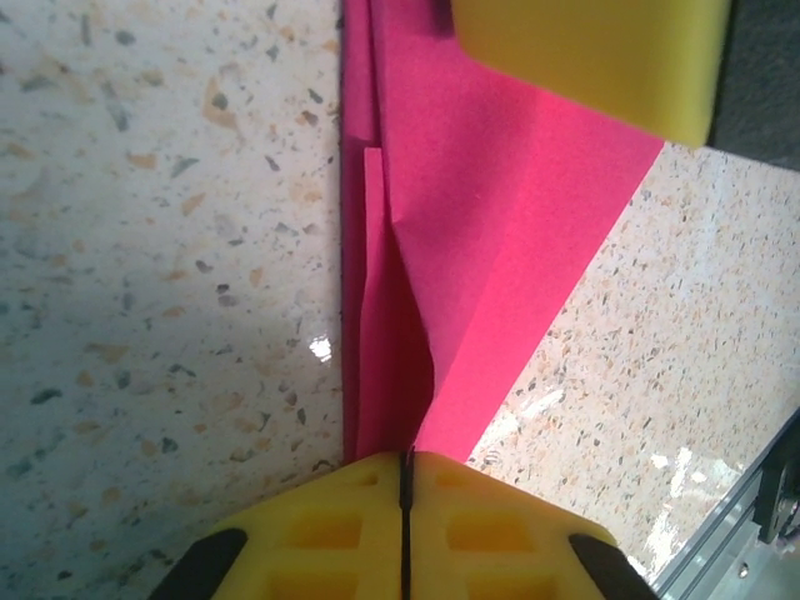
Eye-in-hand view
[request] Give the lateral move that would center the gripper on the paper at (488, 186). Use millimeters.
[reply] Right 15 millimeters.
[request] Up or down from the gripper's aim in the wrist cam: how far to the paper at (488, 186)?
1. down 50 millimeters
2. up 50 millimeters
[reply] 2
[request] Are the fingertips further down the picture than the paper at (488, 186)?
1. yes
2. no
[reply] 1
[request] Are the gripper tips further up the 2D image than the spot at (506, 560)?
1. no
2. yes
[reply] 2
